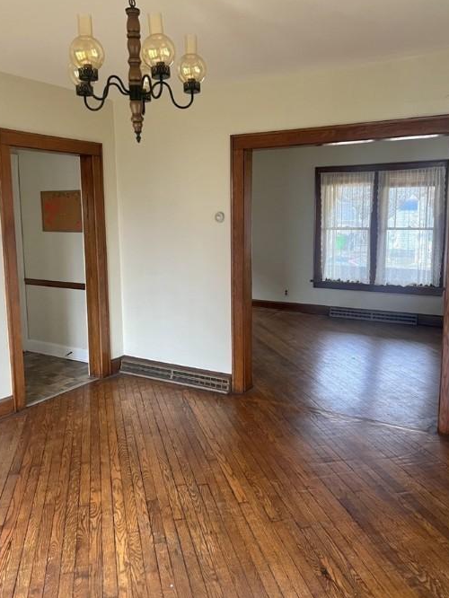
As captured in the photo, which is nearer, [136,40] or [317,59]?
[136,40]

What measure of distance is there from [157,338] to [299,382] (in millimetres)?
1447

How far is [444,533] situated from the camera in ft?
7.66

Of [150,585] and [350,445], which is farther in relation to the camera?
[350,445]

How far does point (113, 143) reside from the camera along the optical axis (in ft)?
14.9

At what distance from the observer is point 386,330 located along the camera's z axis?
21.1 ft

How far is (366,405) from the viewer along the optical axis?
3.92 m

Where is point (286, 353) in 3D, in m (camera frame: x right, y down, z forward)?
(0.71, 0.62, 5.43)

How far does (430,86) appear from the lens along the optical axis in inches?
124

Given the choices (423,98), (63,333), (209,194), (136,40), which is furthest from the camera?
(63,333)

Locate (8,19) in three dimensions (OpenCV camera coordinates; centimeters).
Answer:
(-119, -154, 259)

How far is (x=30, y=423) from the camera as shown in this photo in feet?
12.0

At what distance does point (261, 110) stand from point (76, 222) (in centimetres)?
223

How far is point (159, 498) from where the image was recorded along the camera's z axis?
2.67 meters

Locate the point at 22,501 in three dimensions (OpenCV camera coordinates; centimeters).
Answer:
(-112, 113, 267)

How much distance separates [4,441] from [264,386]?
2191 millimetres

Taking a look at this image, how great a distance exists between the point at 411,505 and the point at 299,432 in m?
1.03

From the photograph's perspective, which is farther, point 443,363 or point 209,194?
point 209,194

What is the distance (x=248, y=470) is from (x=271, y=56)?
2.75 metres

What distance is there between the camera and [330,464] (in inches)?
119

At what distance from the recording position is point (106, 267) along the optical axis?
15.2 ft

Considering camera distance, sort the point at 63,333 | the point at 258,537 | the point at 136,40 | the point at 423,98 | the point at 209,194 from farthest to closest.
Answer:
the point at 63,333 > the point at 209,194 > the point at 423,98 > the point at 258,537 > the point at 136,40

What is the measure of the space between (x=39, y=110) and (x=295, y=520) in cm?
353
